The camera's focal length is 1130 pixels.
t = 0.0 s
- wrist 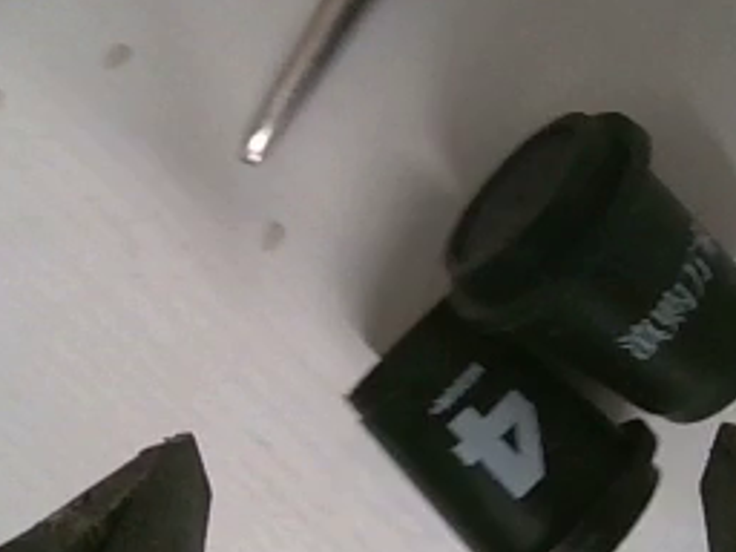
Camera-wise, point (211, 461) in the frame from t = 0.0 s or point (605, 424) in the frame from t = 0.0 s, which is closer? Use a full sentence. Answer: Of point (211, 461) in the frame from t = 0.0 s and point (605, 424) in the frame from t = 0.0 s, the camera is closer to point (605, 424) in the frame from t = 0.0 s.
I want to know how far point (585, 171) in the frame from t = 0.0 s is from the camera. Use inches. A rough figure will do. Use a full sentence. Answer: In camera coordinates, point (585, 171) in the frame from t = 0.0 s has a depth of 6 inches.
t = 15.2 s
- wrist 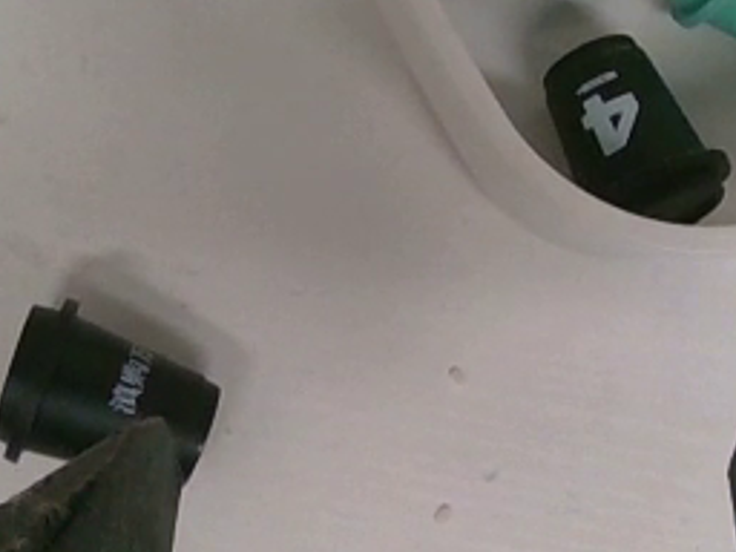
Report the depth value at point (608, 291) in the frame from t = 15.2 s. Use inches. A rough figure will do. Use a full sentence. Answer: The picture puts point (608, 291) in the frame from t = 15.2 s at a depth of 11 inches.
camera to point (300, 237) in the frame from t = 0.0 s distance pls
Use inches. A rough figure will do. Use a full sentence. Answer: The distance from the camera to point (300, 237) in the frame from t = 0.0 s is 7 inches.
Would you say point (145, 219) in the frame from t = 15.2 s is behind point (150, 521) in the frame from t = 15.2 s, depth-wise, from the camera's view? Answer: Yep
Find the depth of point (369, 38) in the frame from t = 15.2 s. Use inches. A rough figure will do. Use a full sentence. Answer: The camera depth at point (369, 38) in the frame from t = 15.2 s is 11 inches.
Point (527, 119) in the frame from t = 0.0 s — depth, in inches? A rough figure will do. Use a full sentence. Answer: Point (527, 119) in the frame from t = 0.0 s is at a depth of 7 inches.
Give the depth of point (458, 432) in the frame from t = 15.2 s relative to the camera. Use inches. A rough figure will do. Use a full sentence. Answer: Looking through the camera, point (458, 432) in the frame from t = 15.2 s is about 10 inches away.
